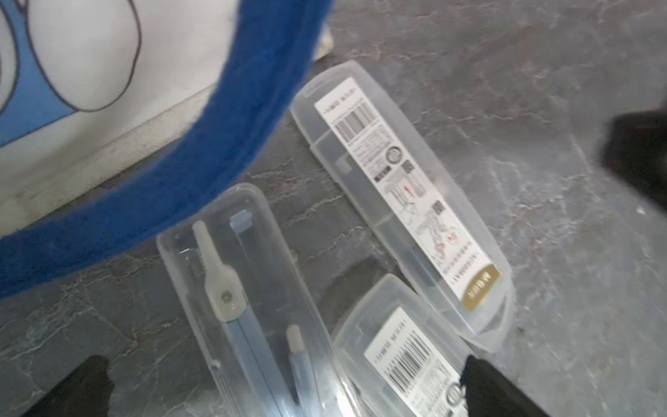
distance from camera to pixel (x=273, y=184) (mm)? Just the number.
154
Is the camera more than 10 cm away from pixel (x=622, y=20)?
Yes
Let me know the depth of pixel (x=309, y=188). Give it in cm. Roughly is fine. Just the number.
16
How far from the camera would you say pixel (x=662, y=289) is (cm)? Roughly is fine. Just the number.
24
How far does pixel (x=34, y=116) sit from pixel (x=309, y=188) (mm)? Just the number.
106
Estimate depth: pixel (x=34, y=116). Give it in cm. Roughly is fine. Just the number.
10
